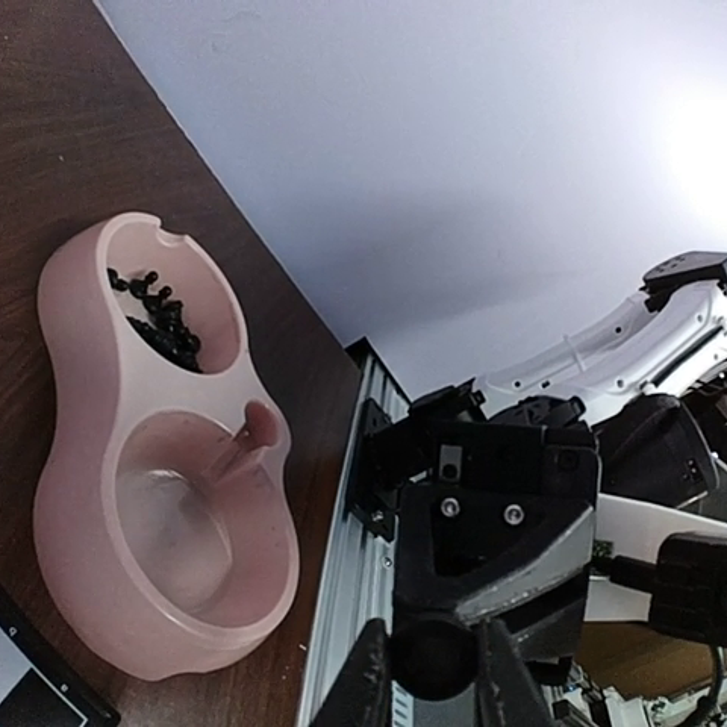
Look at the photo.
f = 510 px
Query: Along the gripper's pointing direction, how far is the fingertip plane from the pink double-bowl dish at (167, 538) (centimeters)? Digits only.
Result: 13.0
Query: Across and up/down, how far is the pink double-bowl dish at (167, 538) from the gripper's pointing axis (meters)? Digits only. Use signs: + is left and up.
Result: (0.151, -0.101)
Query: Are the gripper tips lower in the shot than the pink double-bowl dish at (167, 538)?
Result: yes
